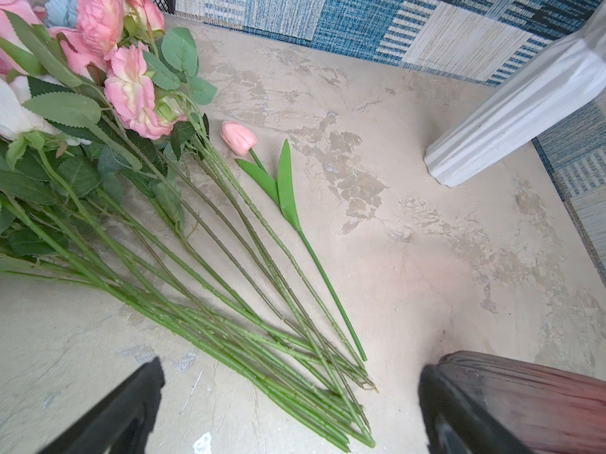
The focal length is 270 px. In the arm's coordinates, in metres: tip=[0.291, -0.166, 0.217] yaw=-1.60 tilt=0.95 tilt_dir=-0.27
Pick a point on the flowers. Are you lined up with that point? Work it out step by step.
Flowers: at (130, 94)
Spot straight below the gripper: (233, 372)
Gap right in the image: about -0.118 m
Gap up in the image: about 0.209 m
Image right, in the arm's axes = (cos(yaw), sin(yaw)) = (cos(-1.60), sin(-1.60)) = (-0.029, -1.000)
Image up, in the arm's axes = (-sin(yaw), cos(yaw)) = (1.000, -0.029)
Move = gap right * image right + gap up * image up = -0.118 * (-0.029, -1.000) + 0.209 * (1.000, -0.029) = (0.212, 0.112) m
New position = tip + move = (0.291, -0.166) + (0.212, 0.112) = (0.503, -0.054) m
Length of the move = sqrt(0.212^2 + 0.112^2) = 0.240 m
Lined up (within 0.02 m)? 0.240 >= 0.02, so no
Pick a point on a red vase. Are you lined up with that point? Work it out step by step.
Red vase: at (582, 409)
Spot straight below the gripper: (233, 372)
Gap right in the image: about 0.290 m
Gap up in the image: about -0.029 m
Image right, in the arm's axes = (cos(yaw), sin(yaw)) = (cos(-1.60), sin(-1.60)) = (-0.029, -1.000)
Image up, in the arm's axes = (-sin(yaw), cos(yaw)) = (1.000, -0.029)
Move = gap right * image right + gap up * image up = 0.290 * (-0.029, -1.000) + (-0.029) * (1.000, -0.029) = (-0.037, -0.289) m
New position = tip + move = (0.291, -0.166) + (-0.037, -0.289) = (0.254, -0.455) m
Length of the move = sqrt((-0.037)^2 + (-0.289)^2) = 0.291 m
Lined up (within 0.02 m)? 0.291 >= 0.02, so no
